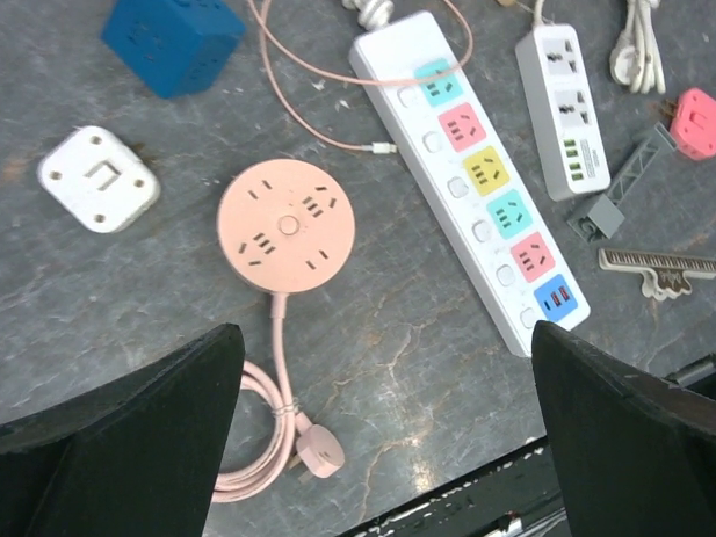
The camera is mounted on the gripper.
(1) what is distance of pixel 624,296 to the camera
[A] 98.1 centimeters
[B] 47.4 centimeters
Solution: B
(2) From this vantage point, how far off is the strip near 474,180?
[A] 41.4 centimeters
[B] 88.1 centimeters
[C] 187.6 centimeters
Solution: A
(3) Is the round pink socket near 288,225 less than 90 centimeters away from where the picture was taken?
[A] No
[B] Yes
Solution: B
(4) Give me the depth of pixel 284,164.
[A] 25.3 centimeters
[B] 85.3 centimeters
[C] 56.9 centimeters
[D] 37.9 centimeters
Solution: D
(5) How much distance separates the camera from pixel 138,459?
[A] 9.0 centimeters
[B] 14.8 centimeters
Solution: A
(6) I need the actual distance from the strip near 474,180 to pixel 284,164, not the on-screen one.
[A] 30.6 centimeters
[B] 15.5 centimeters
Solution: B
